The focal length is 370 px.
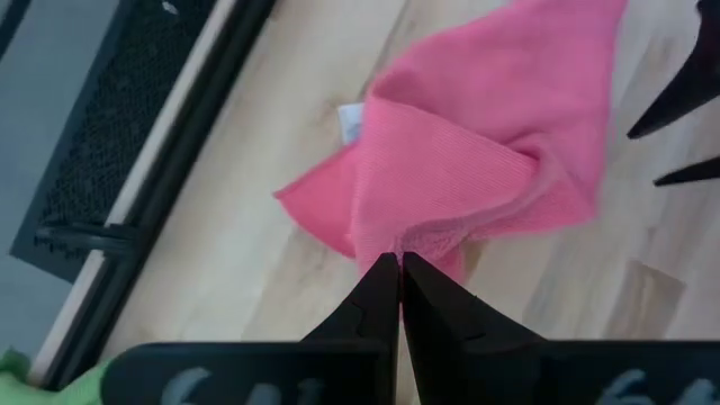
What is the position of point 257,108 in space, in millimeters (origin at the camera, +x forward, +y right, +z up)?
(283, -83, 76)

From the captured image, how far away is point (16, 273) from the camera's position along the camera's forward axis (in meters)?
1.125

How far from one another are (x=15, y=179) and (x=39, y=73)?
1.196 ft

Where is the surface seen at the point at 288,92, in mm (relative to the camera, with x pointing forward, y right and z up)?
(282, -58, 88)

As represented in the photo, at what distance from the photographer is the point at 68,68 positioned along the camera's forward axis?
1208mm

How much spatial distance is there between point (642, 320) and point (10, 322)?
1584 mm

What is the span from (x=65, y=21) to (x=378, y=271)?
64.94 inches

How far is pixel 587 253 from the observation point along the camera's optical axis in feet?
0.825

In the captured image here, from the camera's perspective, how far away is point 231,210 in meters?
0.279

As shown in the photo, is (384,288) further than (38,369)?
No

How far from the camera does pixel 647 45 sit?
10.21 inches

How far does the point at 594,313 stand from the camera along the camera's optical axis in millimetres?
248

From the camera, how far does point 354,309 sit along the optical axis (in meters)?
0.069

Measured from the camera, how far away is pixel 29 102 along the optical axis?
121.2 centimetres

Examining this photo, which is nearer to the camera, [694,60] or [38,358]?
[694,60]

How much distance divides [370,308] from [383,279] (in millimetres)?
15

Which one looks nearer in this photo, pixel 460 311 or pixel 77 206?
pixel 460 311
